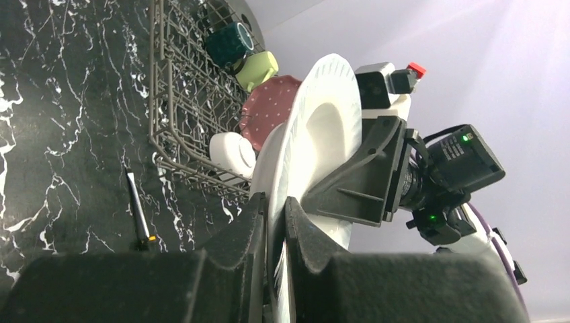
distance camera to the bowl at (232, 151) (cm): 54.1
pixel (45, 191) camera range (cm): 29.0
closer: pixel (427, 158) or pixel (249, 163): pixel (427, 158)
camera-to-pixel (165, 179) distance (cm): 44.4
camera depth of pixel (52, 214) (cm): 28.8
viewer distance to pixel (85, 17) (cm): 40.5
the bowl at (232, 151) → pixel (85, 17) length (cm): 29.5
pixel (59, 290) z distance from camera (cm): 3.1
